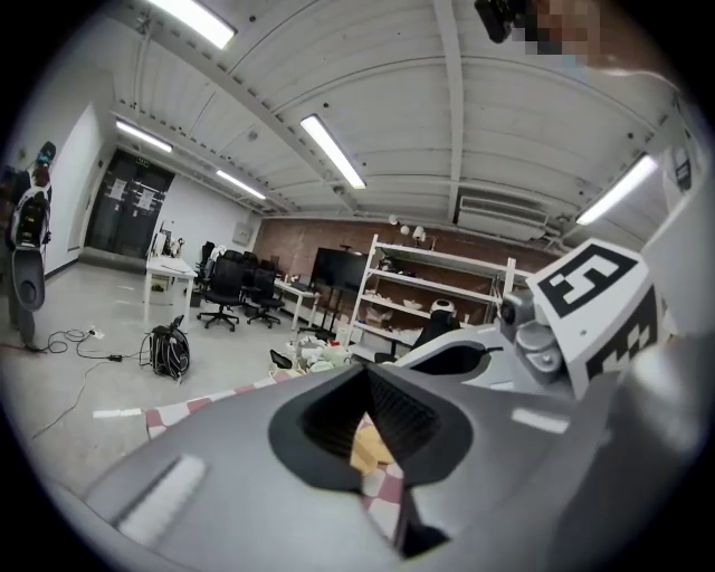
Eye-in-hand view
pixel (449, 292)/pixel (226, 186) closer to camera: Pixel (449, 292).
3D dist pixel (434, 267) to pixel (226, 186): 526 cm.
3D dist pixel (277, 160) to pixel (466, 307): 398 cm.
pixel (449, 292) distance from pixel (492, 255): 100 cm.
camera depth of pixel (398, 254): 265 cm.
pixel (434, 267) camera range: 267 cm.
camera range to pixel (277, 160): 236 cm.
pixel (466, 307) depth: 237 cm.
